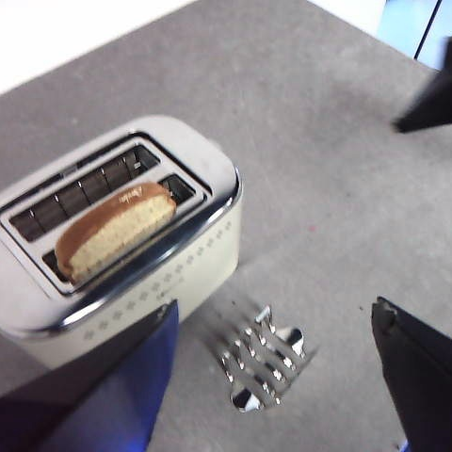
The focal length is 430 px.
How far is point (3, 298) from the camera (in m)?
0.342
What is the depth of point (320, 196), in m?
0.651
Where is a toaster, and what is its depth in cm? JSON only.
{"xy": [56, 317], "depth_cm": 33.8}
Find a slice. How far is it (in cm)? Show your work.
Position in the image: (140, 209)
Endpoints: (58, 265), (167, 190)
Size in pixels = sqrt((167 - 58)^2 + (265 - 190)^2) = 132 px
Actual size: about 10.5 cm
Distance = focal length * actual size / size in pixels = 430 * 10.5 / 132 = 34.2 cm
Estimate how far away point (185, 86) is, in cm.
74.9
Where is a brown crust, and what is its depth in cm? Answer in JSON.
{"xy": [90, 223], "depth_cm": 32.8}
